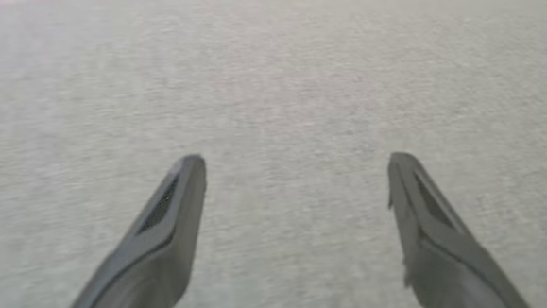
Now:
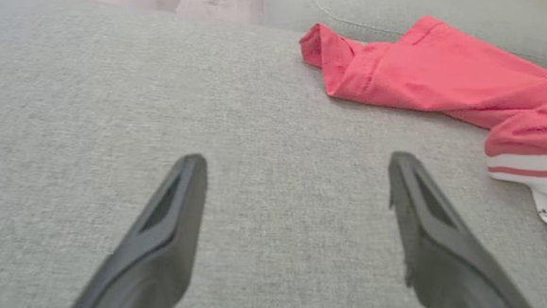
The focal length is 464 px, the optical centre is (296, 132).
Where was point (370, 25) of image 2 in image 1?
out of view
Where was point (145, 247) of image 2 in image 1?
on the gripper
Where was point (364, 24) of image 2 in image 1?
out of view
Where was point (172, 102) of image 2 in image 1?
out of view
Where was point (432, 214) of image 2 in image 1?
on the gripper
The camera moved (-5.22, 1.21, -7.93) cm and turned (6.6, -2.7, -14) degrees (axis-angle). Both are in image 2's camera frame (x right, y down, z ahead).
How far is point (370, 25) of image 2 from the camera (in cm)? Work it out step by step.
In image 1: out of view, so can't triangulate
Depth ≈ 61.3 cm
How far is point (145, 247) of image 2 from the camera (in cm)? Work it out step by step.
In image 1: it moves with the camera, so can't triangulate
Depth ≈ 7.8 cm
